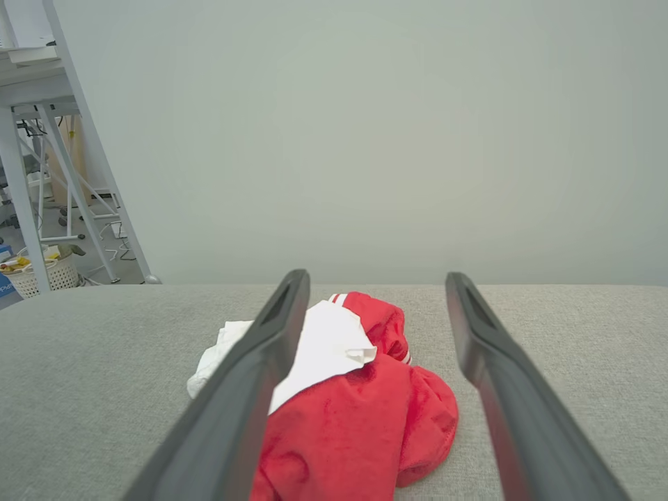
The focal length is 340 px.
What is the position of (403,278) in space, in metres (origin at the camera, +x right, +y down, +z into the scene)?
(0.144, 0.059, 0.699)

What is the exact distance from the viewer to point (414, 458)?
20.8cm

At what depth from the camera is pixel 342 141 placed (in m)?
0.615

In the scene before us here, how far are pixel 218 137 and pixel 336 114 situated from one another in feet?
0.804

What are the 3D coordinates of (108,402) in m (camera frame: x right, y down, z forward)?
(-0.204, 0.139, 0.325)

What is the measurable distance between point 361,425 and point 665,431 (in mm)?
222

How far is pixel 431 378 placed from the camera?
263 millimetres

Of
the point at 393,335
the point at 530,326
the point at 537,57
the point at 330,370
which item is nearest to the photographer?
the point at 330,370

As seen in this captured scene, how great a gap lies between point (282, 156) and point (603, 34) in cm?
54.5

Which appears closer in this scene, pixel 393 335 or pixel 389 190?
pixel 393 335

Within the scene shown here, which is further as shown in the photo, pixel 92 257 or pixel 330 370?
pixel 92 257

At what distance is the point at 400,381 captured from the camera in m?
0.237

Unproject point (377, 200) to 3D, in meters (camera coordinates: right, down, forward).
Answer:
(0.083, -0.095, 0.643)

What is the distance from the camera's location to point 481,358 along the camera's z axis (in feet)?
0.247

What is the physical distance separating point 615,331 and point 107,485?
0.462 metres

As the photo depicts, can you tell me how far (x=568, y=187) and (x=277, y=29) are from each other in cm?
55.1

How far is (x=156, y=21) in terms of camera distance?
61.9 centimetres

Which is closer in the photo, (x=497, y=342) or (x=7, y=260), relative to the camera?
(x=497, y=342)

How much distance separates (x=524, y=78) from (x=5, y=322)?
84.8 centimetres

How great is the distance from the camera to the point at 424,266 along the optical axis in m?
0.673

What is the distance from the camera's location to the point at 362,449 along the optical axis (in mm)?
201

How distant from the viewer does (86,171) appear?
9.349 feet

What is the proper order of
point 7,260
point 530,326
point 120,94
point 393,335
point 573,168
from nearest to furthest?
1. point 393,335
2. point 530,326
3. point 573,168
4. point 120,94
5. point 7,260
